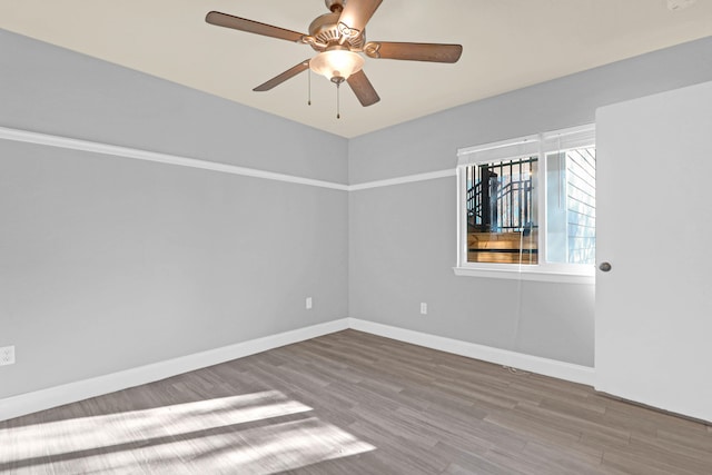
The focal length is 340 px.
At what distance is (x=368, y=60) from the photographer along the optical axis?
8.46 ft

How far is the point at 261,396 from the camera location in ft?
8.27

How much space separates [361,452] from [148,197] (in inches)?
98.1

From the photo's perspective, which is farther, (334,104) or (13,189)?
(334,104)

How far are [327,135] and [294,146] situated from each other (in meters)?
0.57

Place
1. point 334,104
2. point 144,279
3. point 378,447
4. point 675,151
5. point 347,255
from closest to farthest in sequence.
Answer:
point 378,447
point 675,151
point 144,279
point 334,104
point 347,255

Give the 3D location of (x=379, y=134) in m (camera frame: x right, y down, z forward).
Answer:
(0.30, -1.28, 4.16)

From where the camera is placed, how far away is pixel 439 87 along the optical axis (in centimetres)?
301

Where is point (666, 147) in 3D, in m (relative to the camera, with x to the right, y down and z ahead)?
(2.12, -0.61, 2.29)

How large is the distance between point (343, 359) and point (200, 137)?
2497mm

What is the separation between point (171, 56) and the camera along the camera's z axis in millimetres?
2510

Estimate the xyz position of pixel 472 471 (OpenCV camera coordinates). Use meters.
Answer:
(0.59, 1.18, 1.70)

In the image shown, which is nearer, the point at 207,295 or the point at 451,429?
the point at 451,429

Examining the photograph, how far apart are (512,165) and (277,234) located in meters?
2.48

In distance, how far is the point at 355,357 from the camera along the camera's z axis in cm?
333

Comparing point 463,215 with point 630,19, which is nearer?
point 630,19

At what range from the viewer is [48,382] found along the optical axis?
2328mm

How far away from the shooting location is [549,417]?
2197 mm

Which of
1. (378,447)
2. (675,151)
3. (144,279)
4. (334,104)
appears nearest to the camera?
(378,447)

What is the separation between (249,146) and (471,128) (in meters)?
2.26

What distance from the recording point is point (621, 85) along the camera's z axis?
101 inches

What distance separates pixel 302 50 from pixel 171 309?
2364mm

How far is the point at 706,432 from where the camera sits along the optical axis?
6.72 feet
